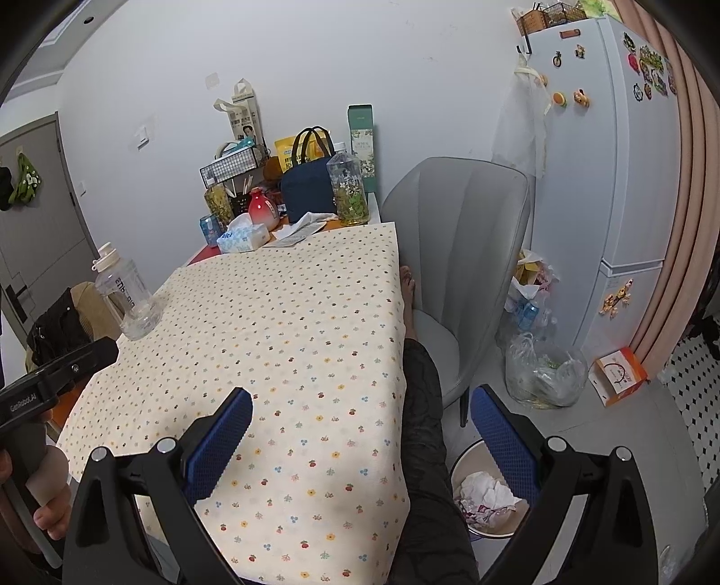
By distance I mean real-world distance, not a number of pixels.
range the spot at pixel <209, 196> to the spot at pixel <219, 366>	0.754 m.
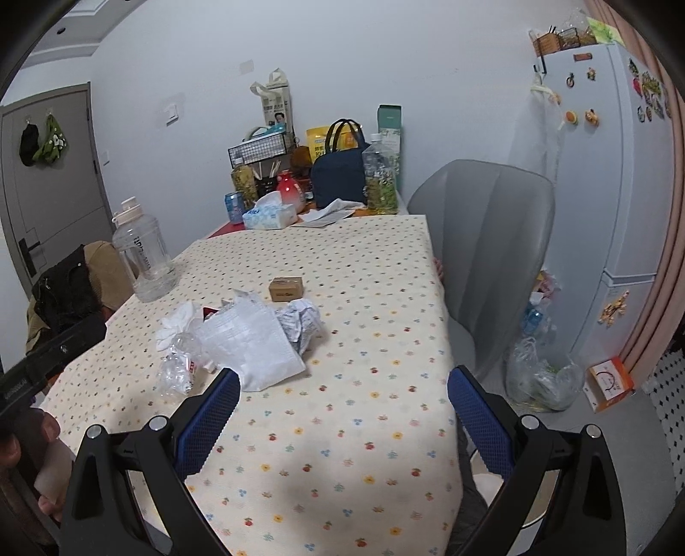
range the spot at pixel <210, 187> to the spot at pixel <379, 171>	0.926 m.
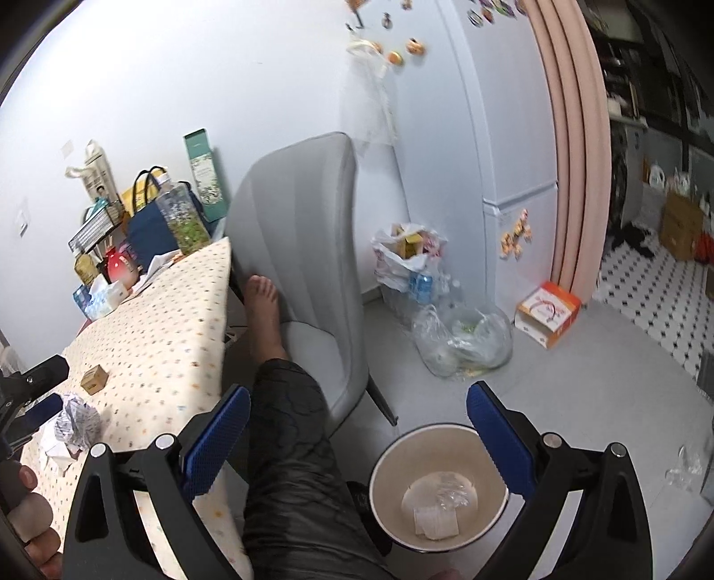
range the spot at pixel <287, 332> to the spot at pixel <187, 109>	0.923 m.
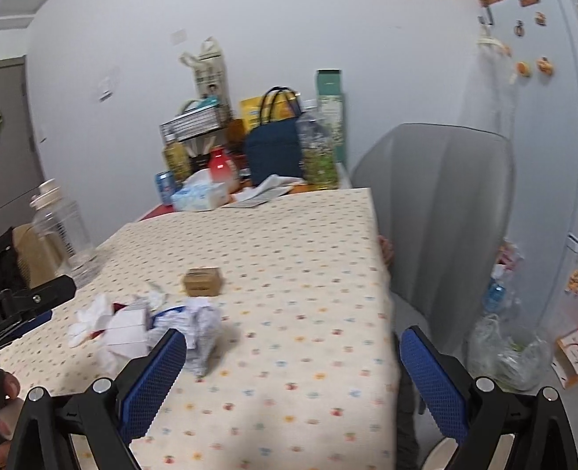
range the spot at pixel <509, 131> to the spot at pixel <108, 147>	1.814 m.
